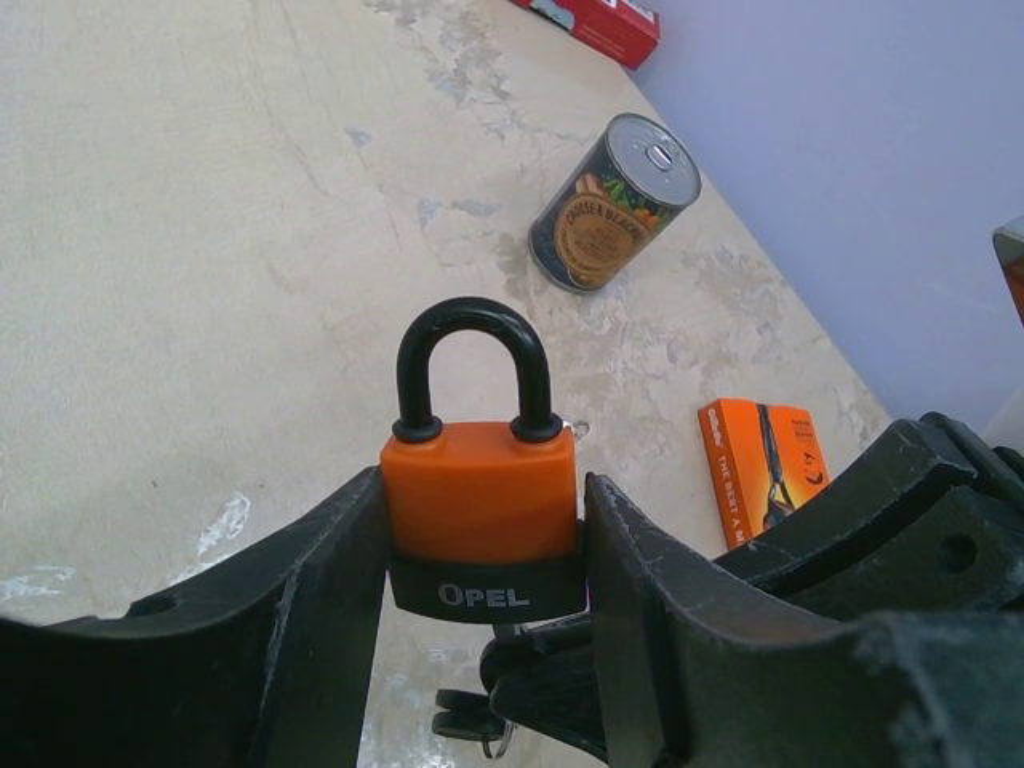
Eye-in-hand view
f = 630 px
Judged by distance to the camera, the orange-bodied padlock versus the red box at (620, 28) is closer.
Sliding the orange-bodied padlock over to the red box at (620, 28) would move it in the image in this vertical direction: up.
